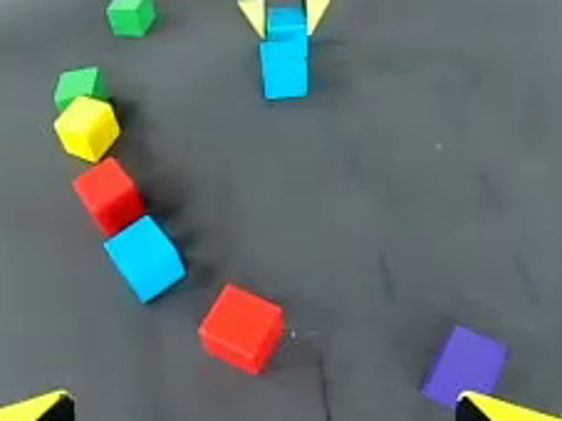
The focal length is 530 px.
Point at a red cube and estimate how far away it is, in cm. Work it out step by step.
Position in the image: (243, 328)
Endpoints: (209, 312), (276, 346)
Apparent size = sqrt((276 - 209)^2 + (346 - 312)^2) = 75 px
Actual size ≈ 3.6 cm
Depth = focal length * actual size / apparent size = 530 * 3.6 / 75 = 25.4 cm
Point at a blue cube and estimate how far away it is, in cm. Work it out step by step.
Position in the image: (144, 253)
Endpoints: (126, 228), (166, 287)
Apparent size = sqrt((166 - 126)^2 + (287 - 228)^2) = 71 px
Actual size ≈ 3.9 cm
Depth = focal length * actual size / apparent size = 530 * 3.9 / 71 = 29.1 cm
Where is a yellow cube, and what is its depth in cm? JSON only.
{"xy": [87, 125], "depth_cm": 32.5}
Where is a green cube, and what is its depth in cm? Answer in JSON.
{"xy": [132, 11], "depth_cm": 40.4}
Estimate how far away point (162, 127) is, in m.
0.362
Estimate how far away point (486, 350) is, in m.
0.232
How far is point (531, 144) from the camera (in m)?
0.342
